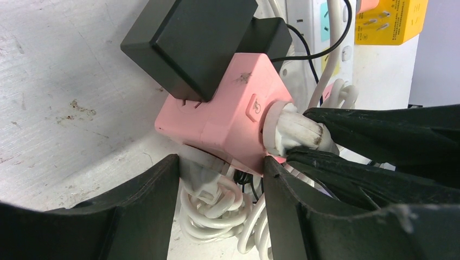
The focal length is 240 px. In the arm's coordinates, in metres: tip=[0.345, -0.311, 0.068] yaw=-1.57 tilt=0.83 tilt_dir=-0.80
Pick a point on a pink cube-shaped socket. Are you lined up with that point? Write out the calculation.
Pink cube-shaped socket: at (217, 125)
Spot straight below the gripper: (220, 159)
Gap right in the image ≈ -0.014 m
Gap up in the image ≈ 0.030 m
Image right, in the arm's axes = (cos(yaw), sin(yaw)) = (cos(-1.57), sin(-1.57)) = (0.001, -1.000)
Image up, in the arm's axes = (-sin(yaw), cos(yaw)) = (1.000, 0.001)
Move = gap right · image right + gap up · image up = -0.014 · (0.001, -1.000) + 0.030 · (1.000, 0.001) = (0.030, 0.014) m
Target = tip + move = (0.345, -0.311) + (0.030, 0.014) = (0.375, -0.297) m
Length of the move = √(0.030² + 0.014²) = 0.033 m
Lined up (within 0.02 m)? 0.033 ≥ 0.02, so no
